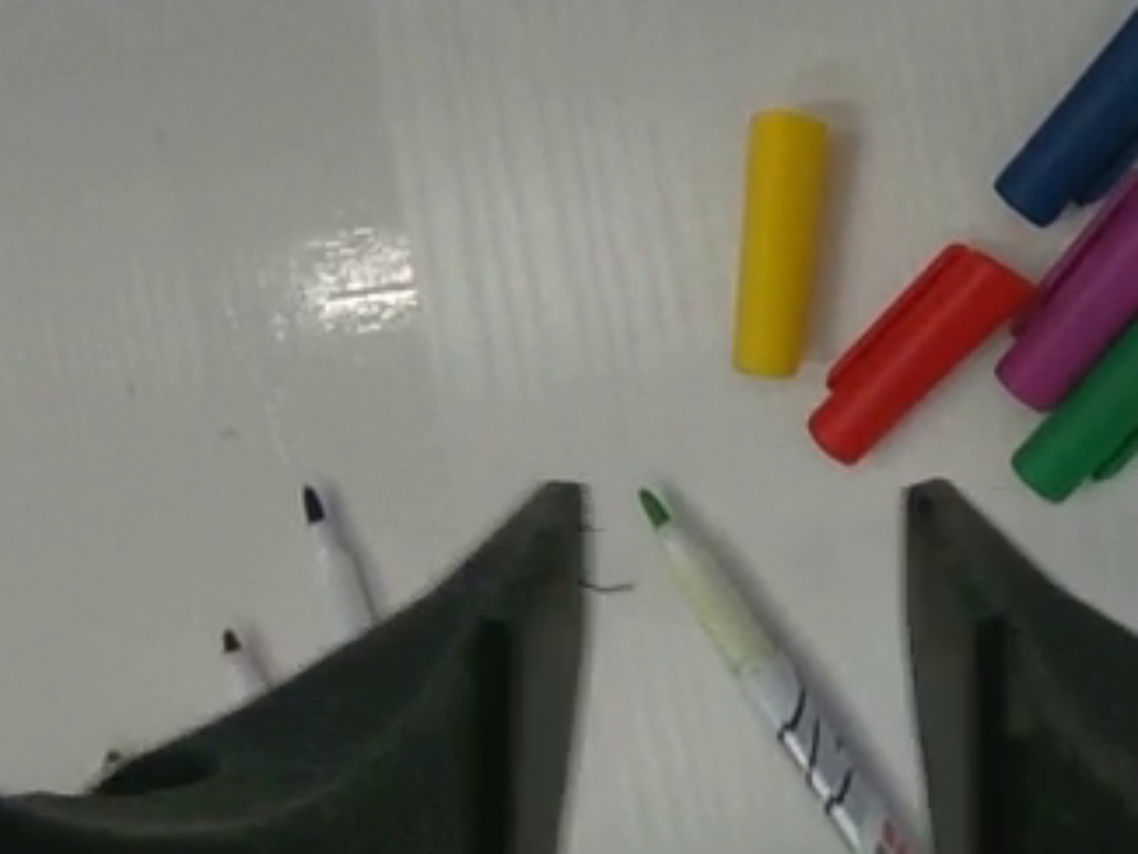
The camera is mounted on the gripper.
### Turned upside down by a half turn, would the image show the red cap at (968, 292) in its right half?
No.

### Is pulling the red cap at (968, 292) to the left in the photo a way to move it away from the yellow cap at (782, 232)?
No.

